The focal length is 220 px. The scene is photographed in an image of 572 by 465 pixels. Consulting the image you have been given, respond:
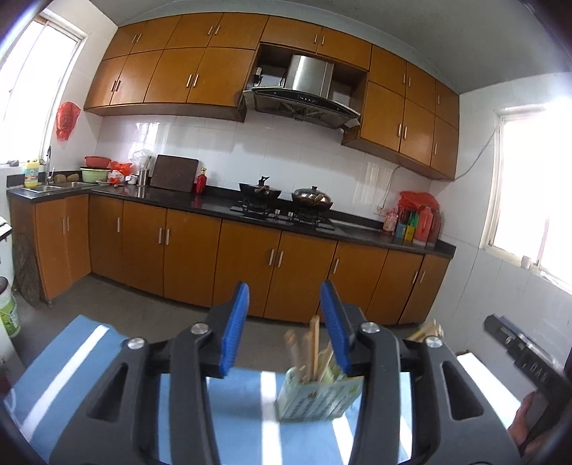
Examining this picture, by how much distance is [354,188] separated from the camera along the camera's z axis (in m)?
1.893

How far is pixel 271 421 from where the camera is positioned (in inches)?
10.81

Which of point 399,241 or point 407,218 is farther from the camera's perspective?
point 407,218

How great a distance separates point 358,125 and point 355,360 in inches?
67.83

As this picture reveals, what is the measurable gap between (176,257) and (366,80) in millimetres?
1935

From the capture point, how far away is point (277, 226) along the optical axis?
1.335m

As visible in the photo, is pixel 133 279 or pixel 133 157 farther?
pixel 133 157

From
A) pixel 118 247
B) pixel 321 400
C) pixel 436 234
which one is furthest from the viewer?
pixel 436 234

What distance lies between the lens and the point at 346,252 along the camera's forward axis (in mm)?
1419

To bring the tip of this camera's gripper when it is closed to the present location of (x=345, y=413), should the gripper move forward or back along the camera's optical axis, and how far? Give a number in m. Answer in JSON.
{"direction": "forward", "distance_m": 0.175}

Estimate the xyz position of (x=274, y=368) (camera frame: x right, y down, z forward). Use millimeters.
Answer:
(-62, 776, 1089)

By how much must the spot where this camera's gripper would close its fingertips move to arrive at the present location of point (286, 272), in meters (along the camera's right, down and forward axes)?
(0.004, 0.217, 1.284)

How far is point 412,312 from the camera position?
5.323ft

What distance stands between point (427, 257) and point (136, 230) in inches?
86.08

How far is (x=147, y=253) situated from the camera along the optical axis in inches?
51.01

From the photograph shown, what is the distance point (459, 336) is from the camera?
1.204m

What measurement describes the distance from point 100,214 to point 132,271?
0.496 m

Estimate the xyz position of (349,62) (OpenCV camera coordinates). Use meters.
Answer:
(0.506, -1.350, 1.285)

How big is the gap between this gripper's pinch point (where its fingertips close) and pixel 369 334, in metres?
0.064

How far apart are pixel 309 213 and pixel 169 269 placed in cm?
106.9

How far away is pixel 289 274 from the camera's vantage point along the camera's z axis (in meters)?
1.420

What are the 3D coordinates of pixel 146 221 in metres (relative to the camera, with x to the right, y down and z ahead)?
(-0.919, -0.077, 1.242)

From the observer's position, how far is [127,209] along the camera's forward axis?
1.208 meters

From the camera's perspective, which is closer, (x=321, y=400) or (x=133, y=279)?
(x=321, y=400)

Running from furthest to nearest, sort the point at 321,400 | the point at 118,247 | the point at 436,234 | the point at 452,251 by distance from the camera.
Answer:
1. the point at 436,234
2. the point at 452,251
3. the point at 118,247
4. the point at 321,400

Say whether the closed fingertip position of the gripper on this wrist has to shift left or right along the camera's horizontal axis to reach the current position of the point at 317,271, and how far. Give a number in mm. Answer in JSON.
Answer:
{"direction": "right", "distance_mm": 213}

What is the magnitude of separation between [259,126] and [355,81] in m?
0.965
